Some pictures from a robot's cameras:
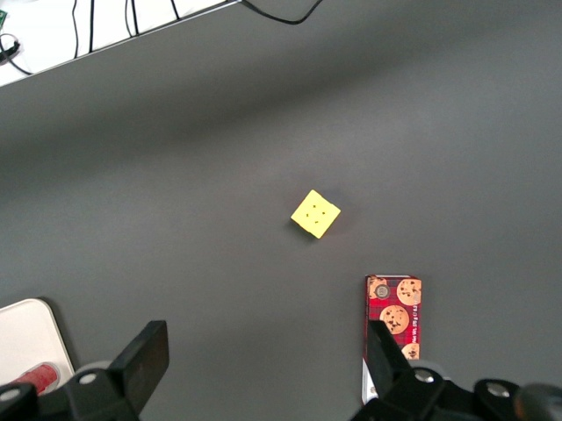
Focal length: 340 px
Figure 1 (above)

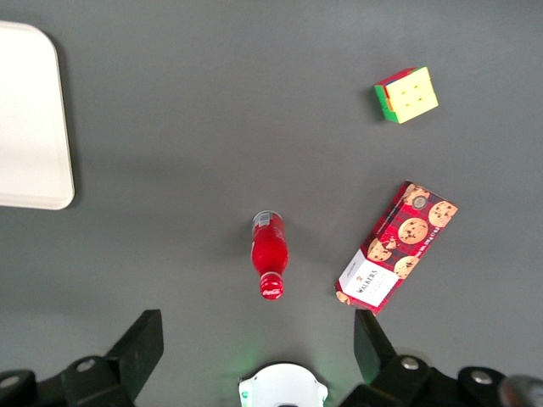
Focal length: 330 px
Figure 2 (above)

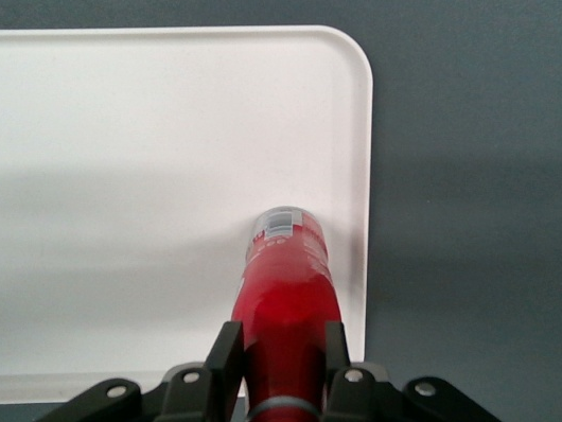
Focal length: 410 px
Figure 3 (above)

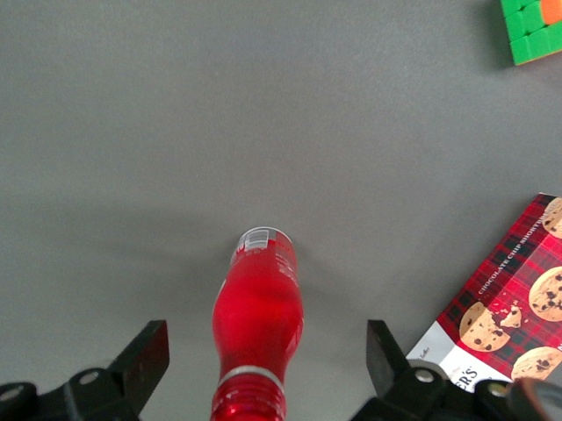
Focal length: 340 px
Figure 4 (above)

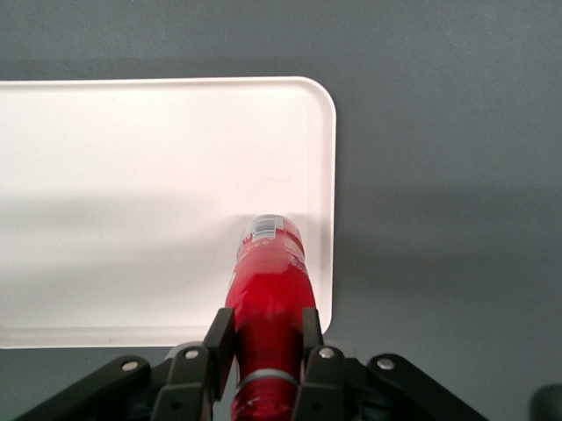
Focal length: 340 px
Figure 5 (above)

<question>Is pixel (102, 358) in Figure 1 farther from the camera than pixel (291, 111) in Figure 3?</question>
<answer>yes</answer>
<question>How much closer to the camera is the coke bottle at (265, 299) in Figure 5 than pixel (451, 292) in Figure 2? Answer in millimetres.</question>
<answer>466mm</answer>
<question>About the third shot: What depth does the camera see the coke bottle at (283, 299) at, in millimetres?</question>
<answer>about 169mm</answer>
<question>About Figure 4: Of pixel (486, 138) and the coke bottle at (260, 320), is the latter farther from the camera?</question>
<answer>no</answer>
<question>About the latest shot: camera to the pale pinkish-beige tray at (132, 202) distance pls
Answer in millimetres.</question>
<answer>about 324mm</answer>
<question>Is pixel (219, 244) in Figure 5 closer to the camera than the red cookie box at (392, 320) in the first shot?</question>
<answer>yes</answer>
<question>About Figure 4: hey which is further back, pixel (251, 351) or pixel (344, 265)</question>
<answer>pixel (344, 265)</answer>
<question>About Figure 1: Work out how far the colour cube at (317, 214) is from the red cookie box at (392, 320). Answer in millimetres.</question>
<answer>about 215mm</answer>
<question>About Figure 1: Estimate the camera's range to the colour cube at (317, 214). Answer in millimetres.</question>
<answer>about 536mm</answer>
